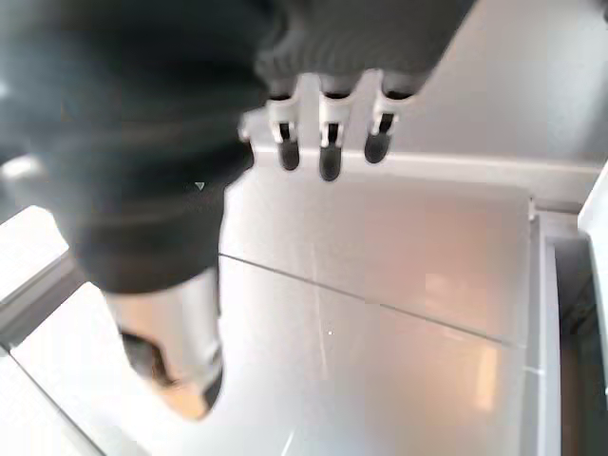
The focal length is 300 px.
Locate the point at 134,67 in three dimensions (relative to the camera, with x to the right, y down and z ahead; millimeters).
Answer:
(-24, -27, 47)

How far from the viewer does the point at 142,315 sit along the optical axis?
72 millimetres

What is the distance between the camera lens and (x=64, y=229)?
6.0 centimetres

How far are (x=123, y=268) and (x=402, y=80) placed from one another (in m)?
0.114

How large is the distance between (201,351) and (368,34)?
0.289ft

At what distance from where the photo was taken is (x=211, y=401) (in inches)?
3.55

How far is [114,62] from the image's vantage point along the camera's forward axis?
0.149 feet

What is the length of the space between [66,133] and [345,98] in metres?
0.131

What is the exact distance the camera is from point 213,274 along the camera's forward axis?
7.9 cm

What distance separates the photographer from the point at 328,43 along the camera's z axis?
2.73 inches

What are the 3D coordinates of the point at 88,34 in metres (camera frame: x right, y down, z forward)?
(-0.029, -0.030, 0.043)

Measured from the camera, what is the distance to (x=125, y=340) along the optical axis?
0.249 feet

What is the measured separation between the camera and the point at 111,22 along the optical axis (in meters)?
0.043

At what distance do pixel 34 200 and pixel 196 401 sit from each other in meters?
0.065

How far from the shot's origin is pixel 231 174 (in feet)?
0.217

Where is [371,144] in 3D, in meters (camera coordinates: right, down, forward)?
(0.048, -0.057, 0.176)

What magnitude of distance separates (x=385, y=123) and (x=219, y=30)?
0.129 m

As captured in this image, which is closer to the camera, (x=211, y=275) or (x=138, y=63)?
(x=138, y=63)

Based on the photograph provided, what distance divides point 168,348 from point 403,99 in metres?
0.137

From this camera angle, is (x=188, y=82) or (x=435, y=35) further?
(x=435, y=35)

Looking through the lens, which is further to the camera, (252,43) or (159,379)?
(159,379)
